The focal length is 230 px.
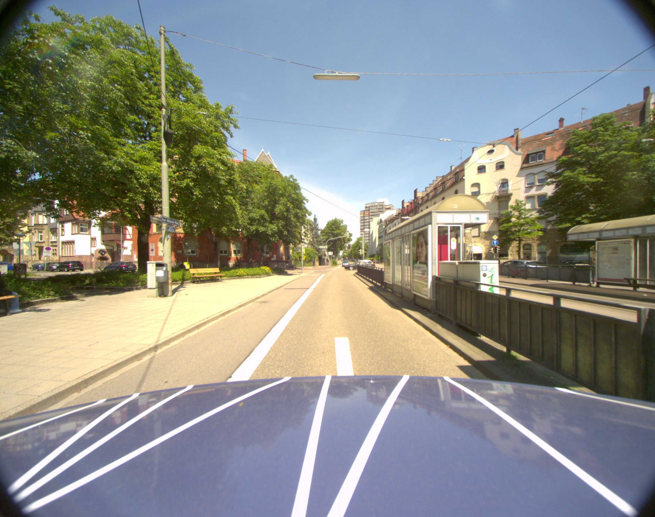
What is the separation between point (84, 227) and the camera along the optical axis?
43.4 m

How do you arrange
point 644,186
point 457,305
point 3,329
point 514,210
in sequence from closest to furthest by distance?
point 457,305, point 3,329, point 644,186, point 514,210

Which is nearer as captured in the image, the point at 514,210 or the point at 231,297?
the point at 231,297

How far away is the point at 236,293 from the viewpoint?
11000mm

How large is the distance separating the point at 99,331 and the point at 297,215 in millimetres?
17843

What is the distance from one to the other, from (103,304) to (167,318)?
3525 mm

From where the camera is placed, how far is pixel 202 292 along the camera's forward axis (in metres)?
10.7

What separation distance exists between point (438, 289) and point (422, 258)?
1.08m

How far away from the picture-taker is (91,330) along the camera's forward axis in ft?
16.8

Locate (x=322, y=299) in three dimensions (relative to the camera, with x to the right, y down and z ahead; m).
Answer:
(-0.28, 1.61, 9.59)

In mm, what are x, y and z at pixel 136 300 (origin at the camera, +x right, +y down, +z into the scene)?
(-7142, 1470, 8546)

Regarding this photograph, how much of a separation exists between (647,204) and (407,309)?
66.5ft

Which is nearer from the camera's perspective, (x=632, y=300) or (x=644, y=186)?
(x=632, y=300)

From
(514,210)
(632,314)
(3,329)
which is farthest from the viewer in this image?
(514,210)

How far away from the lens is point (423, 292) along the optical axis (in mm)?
5980

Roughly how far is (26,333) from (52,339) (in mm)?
906

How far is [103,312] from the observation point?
21.9ft

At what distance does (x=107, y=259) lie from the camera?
42090 mm

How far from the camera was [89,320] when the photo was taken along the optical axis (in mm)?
5809

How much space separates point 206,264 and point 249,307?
95.1 feet

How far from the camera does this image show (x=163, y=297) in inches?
336

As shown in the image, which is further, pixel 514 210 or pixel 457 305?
pixel 514 210

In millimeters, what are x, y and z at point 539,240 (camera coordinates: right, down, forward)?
(30634, -2905, 33397)
